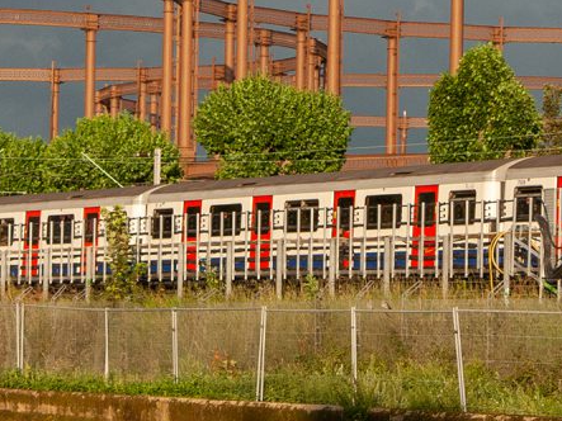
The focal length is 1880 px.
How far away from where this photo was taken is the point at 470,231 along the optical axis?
36764mm

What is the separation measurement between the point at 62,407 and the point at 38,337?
297cm

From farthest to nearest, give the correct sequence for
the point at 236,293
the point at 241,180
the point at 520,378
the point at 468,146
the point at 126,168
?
the point at 126,168
the point at 468,146
the point at 241,180
the point at 236,293
the point at 520,378

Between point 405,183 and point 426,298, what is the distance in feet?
33.3

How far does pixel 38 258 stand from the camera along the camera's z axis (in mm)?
45978

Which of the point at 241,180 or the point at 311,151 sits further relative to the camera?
the point at 311,151

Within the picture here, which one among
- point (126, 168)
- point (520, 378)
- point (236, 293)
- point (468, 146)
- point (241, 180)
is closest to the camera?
point (520, 378)

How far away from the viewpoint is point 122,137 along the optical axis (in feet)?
255

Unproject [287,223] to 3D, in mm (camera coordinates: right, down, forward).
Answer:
(131, 283, 40107)

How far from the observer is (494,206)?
3671 cm

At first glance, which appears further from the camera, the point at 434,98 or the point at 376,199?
the point at 434,98

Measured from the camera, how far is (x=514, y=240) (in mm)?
34284

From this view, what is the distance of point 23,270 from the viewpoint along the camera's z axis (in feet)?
152

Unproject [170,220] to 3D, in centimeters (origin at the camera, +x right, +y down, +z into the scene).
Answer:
(-258, 22, 4383)

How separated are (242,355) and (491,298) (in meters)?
4.85

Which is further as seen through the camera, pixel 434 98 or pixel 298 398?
pixel 434 98

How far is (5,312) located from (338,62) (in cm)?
4957

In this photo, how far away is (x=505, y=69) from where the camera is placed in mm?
64286

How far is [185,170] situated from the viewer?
253 feet

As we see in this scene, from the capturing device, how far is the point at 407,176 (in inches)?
1526

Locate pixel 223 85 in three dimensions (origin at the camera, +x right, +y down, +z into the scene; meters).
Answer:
(-2.23, -4.88, 73.32)

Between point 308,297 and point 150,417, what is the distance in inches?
300

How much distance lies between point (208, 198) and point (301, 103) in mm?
27448
